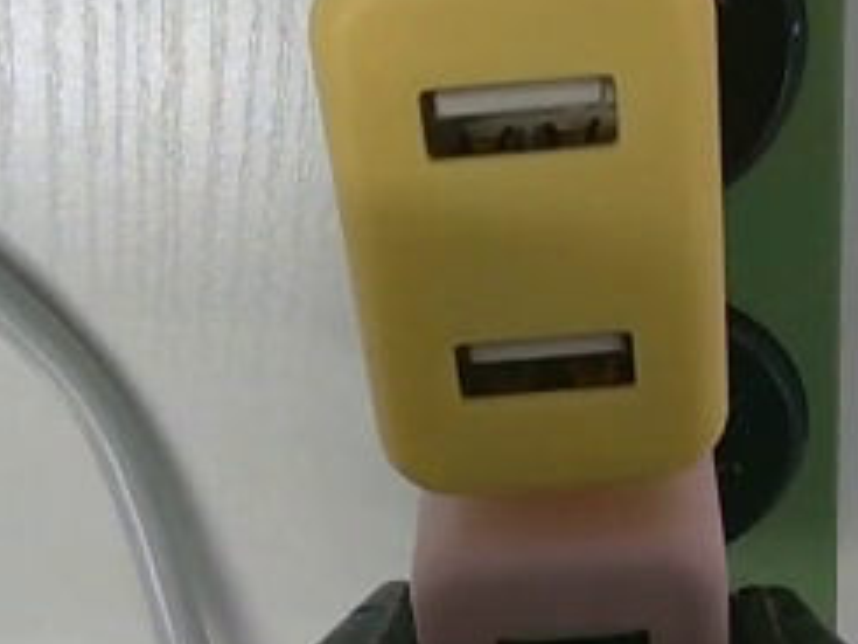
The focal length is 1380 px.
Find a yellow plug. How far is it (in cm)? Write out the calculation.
Location: (516, 29)
Endpoints: (342, 201), (718, 165)
Size in pixels = sqrt((718 - 342)^2 + (201 - 165)^2) = 378 px
True size: about 2.4 cm
Distance from the camera = focal length * true size / size in pixels = 1380 * 2.4 / 378 = 8.8 cm
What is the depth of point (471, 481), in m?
0.100
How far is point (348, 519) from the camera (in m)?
0.192
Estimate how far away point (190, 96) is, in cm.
15.7
